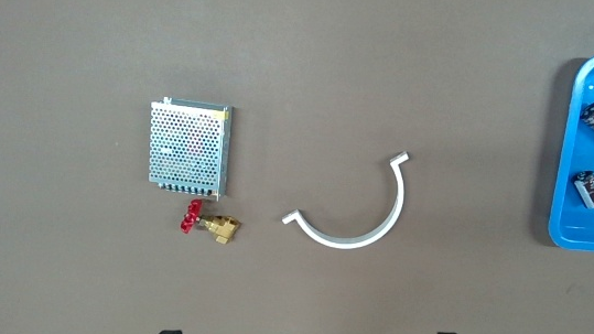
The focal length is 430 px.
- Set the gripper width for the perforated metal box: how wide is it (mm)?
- 105 millimetres
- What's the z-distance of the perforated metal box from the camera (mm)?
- 577 millimetres
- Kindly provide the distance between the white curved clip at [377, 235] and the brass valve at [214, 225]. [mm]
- 234 millimetres
